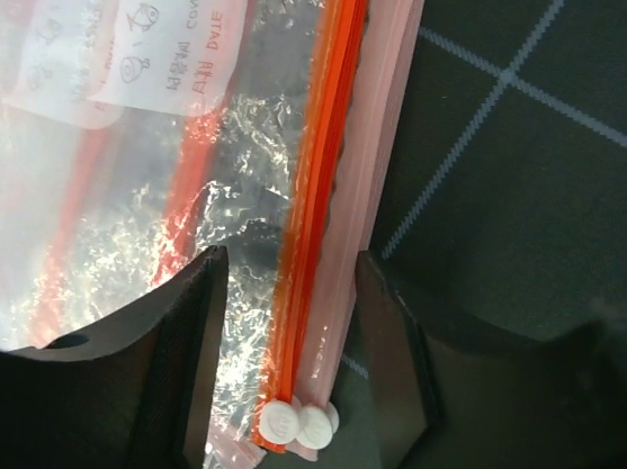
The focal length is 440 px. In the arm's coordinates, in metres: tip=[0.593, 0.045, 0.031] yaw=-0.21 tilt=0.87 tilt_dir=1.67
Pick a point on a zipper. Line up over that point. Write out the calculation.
Zipper: pixel (329, 146)
Going straight down, the gripper lands at: (291, 258)
Offset right in the image ≈ 0.013 m
Offset up in the image ≈ 0.038 m
Image right, in the arm's axes = (cos(yaw), sin(yaw)) = (cos(-0.21), sin(-0.21)) = (0.978, -0.208)
Image up, in the arm's axes = (-sin(yaw), cos(yaw)) = (0.208, 0.978)
Move = offset right × image right + offset up × image up = 0.013 × (0.978, -0.208) + 0.038 × (0.208, 0.978) = (0.021, 0.034) m
New position = tip + move = (0.593, 0.045) + (0.021, 0.034) = (0.614, 0.079) m
Length of the move = √(0.021² + 0.034²) = 0.040 m
Lined up to begin with (within 0.02 m)? 0.040 ≥ 0.02, so no
